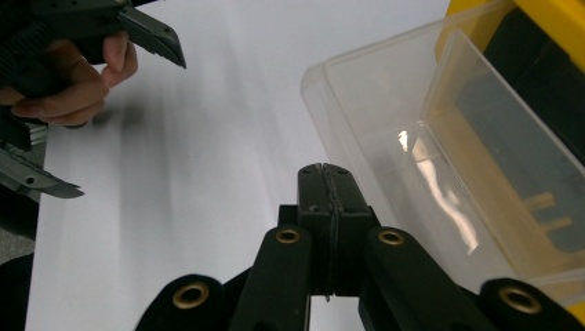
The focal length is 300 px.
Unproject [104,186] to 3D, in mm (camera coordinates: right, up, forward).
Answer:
(-155, -18, 246)

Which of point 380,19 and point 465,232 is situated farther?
point 380,19

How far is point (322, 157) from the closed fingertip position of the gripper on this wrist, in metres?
0.121

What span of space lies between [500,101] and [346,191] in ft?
0.361

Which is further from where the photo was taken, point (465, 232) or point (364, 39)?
point (364, 39)

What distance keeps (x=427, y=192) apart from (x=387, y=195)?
2.8cm

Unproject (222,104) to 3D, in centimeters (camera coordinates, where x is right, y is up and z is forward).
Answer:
(-6.2, 5.5, 26.9)

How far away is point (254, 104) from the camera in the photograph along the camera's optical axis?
26.4cm

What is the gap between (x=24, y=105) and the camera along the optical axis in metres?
0.194

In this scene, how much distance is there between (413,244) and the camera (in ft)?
0.222

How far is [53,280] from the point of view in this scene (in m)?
0.216

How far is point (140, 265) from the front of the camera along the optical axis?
212 millimetres

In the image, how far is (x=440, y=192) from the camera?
0.208 meters

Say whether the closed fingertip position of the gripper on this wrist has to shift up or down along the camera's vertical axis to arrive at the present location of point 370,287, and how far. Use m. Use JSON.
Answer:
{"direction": "down", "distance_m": 0.023}

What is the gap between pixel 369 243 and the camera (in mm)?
70

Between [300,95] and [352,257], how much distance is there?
7.97 inches

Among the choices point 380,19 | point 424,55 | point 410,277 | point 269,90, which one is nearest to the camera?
point 410,277

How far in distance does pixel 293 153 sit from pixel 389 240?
16.9 centimetres

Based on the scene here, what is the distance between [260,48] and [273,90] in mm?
56

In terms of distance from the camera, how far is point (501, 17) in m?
0.146

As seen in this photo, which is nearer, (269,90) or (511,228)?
(511,228)

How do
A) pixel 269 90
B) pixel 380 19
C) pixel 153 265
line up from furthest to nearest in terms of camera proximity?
1. pixel 380 19
2. pixel 269 90
3. pixel 153 265

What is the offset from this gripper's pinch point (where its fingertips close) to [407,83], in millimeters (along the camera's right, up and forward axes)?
(56, 53, 56)

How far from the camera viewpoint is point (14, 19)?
161 millimetres

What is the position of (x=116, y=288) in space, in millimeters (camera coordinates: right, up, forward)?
(-122, -86, 207)

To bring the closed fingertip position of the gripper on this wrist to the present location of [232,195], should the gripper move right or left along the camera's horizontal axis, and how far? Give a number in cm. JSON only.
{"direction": "left", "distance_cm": 5.4}

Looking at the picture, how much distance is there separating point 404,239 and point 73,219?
26.1 centimetres
